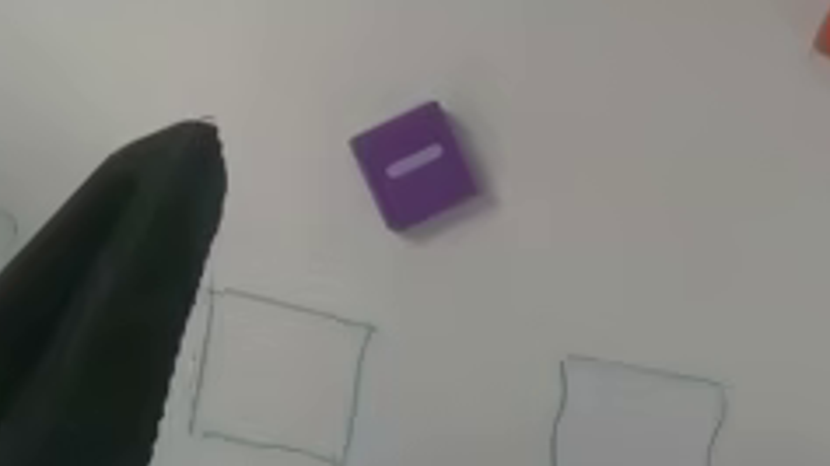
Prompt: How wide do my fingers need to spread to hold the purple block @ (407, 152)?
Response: I'd say 30 millimetres.

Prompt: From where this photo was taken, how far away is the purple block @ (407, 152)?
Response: Its depth is about 341 millimetres.

